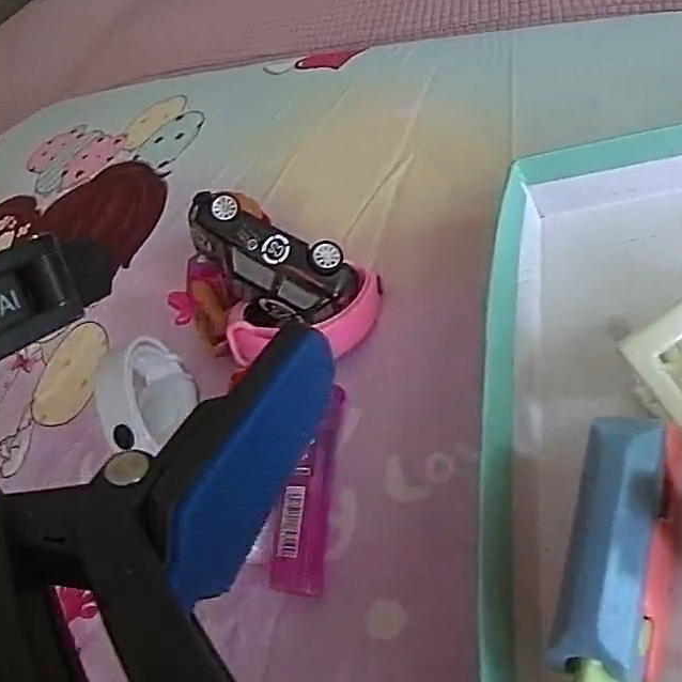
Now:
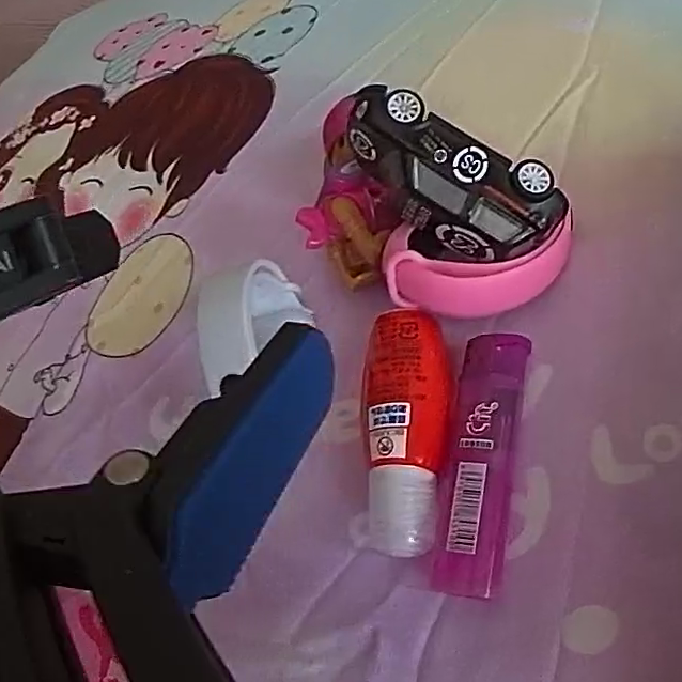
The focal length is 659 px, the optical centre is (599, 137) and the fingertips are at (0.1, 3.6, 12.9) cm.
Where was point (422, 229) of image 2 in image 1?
[251, 303]
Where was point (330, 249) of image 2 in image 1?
[196, 324]
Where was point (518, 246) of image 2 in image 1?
[319, 312]
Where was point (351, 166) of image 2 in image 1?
[202, 256]
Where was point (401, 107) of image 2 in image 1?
[222, 208]
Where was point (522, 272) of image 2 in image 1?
[329, 332]
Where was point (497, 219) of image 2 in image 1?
[299, 291]
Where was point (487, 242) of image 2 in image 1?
[294, 310]
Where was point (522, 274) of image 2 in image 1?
[329, 334]
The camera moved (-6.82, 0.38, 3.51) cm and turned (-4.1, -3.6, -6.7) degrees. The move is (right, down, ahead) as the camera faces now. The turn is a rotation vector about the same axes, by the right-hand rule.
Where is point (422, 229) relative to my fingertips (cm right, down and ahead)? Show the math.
Same point in image 1: (251, 303)
Lens distortion: too large to triangulate
Depth ~ 19.1 cm
Right of the camera ~ -5.3 cm
Down from the camera ~ 2.7 cm
Offset = (right, down, depth) - fingertips = (-5.3, 2.7, 19.1) - (0.1, 3.6, 12.9) = (-5.4, -0.9, 6.2) cm
Between the fingers? no
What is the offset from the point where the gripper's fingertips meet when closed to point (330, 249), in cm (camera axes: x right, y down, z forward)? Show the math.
Same point in image 1: (196, 324)
Lens distortion: too large to triangulate
Depth ~ 20.9 cm
Right of the camera ~ -9.2 cm
Down from the camera ~ 3.8 cm
Offset = (right, down, depth) - fingertips = (-9.2, 3.8, 20.9) - (0.1, 3.6, 12.9) = (-9.3, 0.2, 8.0) cm
Between the fingers? no
